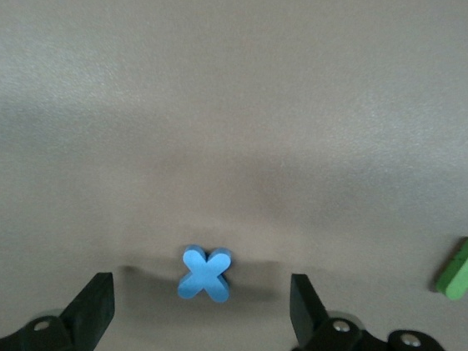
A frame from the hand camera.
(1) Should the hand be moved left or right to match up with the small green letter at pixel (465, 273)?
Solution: right
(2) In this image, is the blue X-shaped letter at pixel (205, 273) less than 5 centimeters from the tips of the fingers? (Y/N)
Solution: Y
